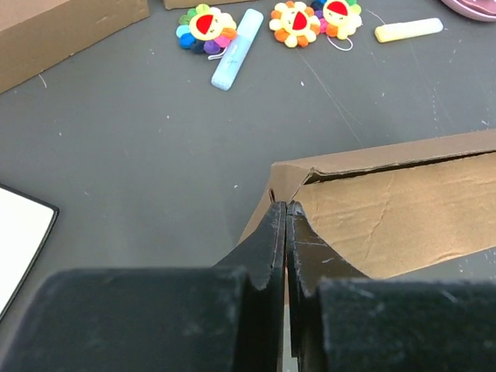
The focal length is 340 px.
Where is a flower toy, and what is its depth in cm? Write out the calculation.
Position in the image: (206, 30)
Edge pixels: (180, 19), (231, 40)
Size in the image = √((231 − 180)² + (40 − 19)²) = 55 px
True size ≈ 6.8 cm
Depth = focal length × true size ÷ size in the image = 340 × 6.8 ÷ 55 = 42.0 cm
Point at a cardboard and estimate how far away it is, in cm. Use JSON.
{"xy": [401, 209], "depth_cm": 19.5}
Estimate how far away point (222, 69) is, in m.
0.394
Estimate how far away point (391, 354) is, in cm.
2.9
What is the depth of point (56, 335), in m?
0.031
